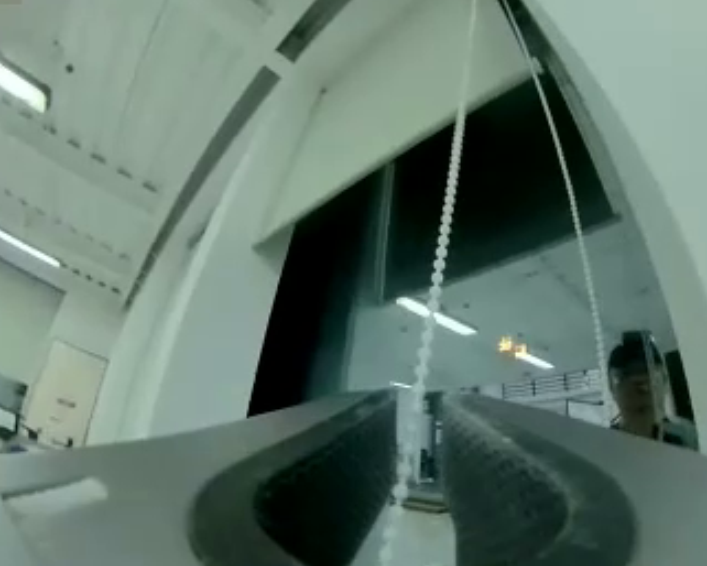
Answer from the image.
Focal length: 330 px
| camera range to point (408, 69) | 0.60 m |
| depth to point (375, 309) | 1.00 m |
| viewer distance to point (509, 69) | 0.33 m |
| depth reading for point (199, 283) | 0.72 m |
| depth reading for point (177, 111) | 1.67 m |
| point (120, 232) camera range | 3.06 m |
